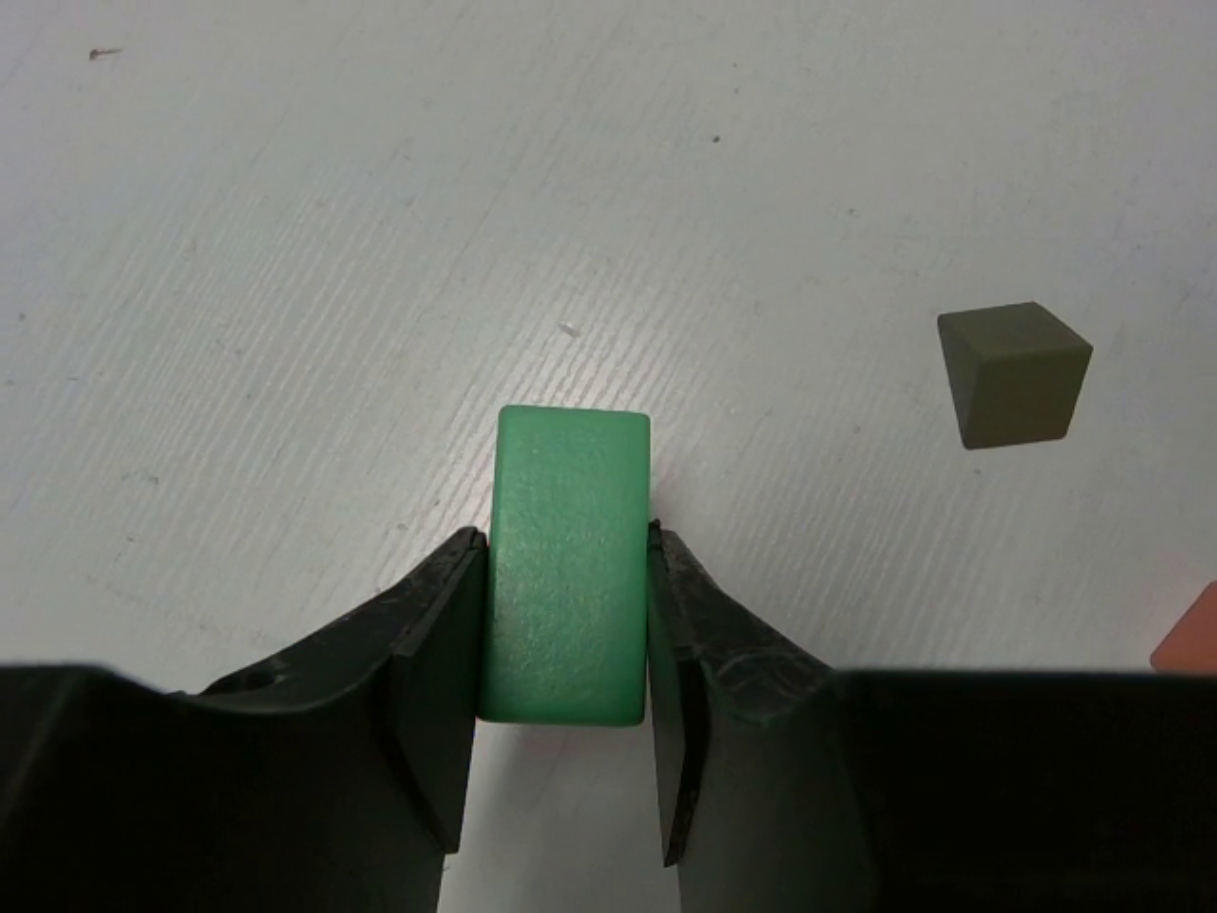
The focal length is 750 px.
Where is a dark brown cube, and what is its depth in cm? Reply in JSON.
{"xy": [1016, 362], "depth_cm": 19.0}
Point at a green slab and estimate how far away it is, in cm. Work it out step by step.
Pixel: (563, 655)
Edges: (560, 723), (579, 409)
Apparent size = sqrt((579 - 560)^2 + (723 - 409)^2) = 315 px
Real size ≈ 5.7 cm
Distance = focal length * real size / apparent size = 750 * 5.7 / 315 = 13.6 cm
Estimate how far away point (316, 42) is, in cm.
23.4
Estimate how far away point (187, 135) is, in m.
0.230
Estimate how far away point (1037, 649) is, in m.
0.196
